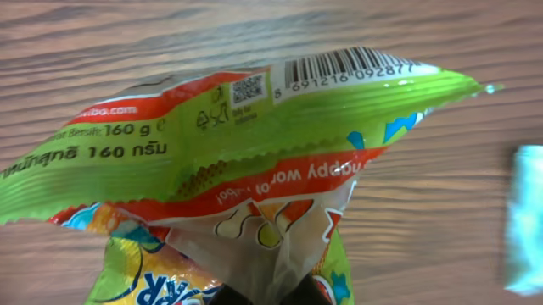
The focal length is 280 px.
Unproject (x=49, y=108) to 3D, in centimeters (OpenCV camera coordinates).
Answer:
(-14.3, -2.8, 17.8)

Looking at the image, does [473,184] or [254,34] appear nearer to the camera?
[254,34]

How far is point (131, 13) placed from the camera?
0.571ft

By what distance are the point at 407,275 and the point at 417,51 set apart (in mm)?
179

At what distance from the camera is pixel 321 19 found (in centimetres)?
18.8

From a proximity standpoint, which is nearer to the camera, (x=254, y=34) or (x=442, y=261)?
(x=254, y=34)

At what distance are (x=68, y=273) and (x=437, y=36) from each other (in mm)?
318

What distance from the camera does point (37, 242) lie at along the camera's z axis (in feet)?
0.63

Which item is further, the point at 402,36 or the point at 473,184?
the point at 473,184

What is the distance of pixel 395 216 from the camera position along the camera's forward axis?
0.22m

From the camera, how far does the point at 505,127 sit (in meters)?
0.21

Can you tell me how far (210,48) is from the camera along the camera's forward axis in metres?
0.18

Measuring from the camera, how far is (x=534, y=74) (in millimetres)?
209

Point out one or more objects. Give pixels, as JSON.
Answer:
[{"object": "barcode", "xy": [348, 63]}]

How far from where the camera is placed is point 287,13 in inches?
7.27

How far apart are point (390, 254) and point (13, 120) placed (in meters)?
0.29

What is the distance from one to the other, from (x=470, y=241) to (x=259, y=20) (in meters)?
0.24

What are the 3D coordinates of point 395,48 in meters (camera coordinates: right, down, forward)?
(0.091, -0.074, 0.197)
